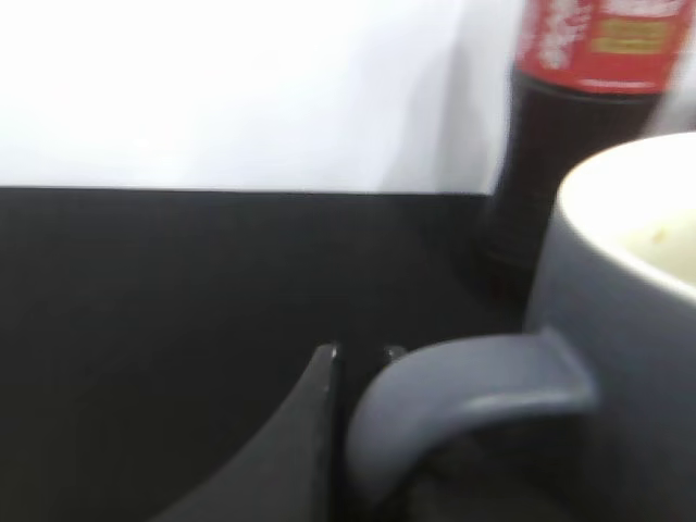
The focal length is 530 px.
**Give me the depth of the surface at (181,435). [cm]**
20.3 cm.

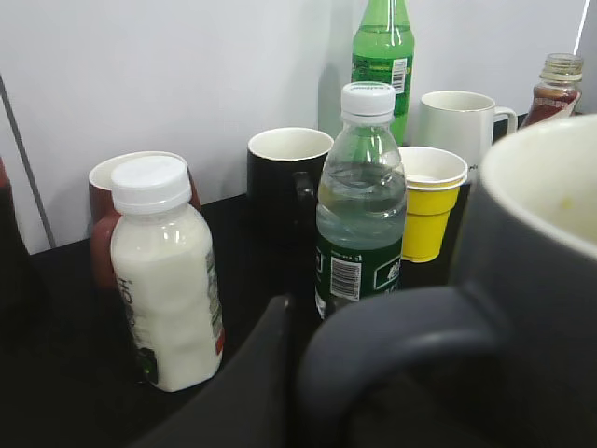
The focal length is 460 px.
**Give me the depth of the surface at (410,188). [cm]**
36.7 cm.

